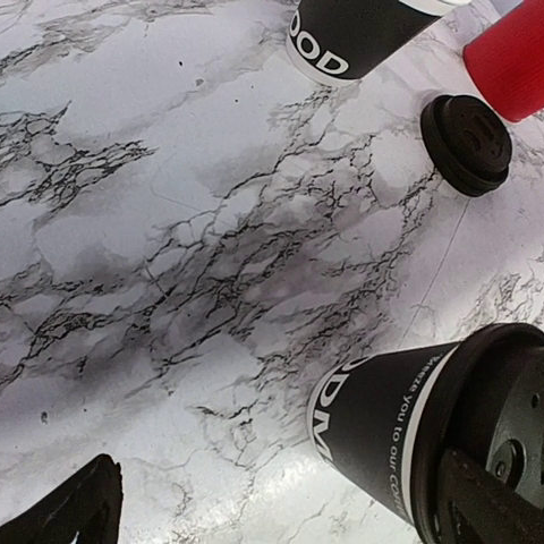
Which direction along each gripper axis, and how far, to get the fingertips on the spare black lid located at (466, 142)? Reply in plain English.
5.6 inches to the right, 3.0 inches up and 8.3 inches forward in the gripper frame.

